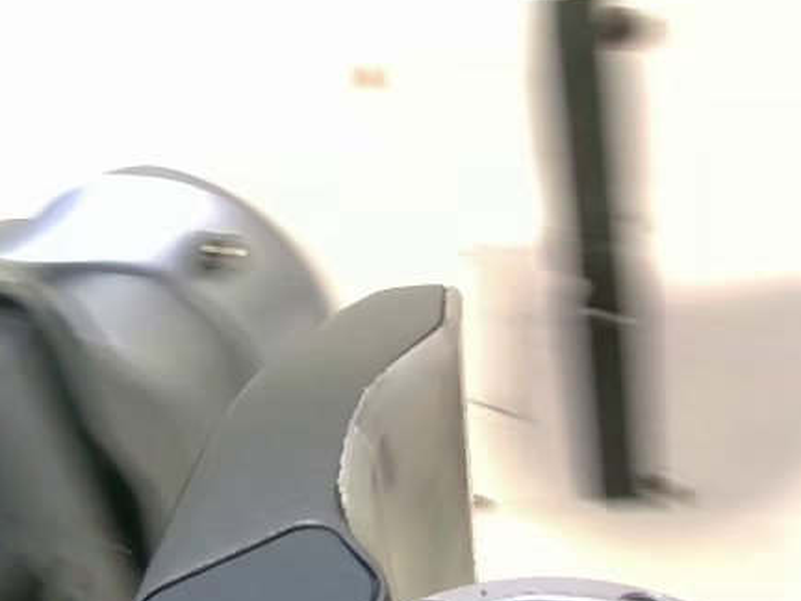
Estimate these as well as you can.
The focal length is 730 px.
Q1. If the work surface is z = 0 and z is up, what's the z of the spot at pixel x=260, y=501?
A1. approx. 12.7 cm

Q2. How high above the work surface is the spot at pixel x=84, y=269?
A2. approx. 2.7 cm

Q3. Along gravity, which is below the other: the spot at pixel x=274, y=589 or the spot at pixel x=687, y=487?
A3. the spot at pixel x=687, y=487

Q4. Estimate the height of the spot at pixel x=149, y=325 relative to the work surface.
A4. approx. 3.7 cm

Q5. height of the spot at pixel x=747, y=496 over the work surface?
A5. approx. 0.0 cm

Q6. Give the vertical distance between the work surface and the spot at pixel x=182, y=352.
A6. approx. 3.9 cm

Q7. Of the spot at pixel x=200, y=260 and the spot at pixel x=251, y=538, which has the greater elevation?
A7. the spot at pixel x=251, y=538

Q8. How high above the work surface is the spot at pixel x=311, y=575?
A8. approx. 13.6 cm

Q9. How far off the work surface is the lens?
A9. approx. 18.2 cm

